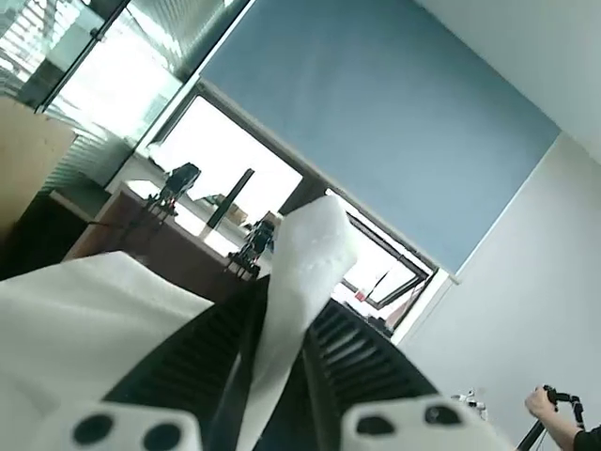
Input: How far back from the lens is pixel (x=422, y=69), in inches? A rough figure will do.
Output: 83in
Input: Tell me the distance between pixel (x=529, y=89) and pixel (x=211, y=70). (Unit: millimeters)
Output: 1554mm
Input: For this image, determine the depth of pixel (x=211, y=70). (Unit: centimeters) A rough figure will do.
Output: 207cm
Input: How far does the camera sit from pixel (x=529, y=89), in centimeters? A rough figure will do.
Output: 208cm
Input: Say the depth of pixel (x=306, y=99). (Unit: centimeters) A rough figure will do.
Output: 210cm
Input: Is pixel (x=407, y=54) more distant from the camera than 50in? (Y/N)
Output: Y
